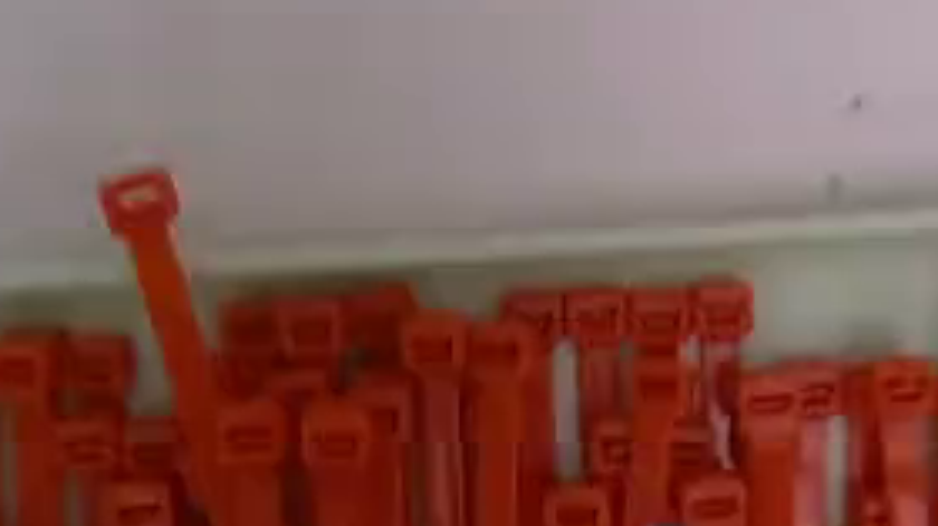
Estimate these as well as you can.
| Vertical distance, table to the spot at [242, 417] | 0.021 m |
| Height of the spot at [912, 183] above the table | 0.000 m |
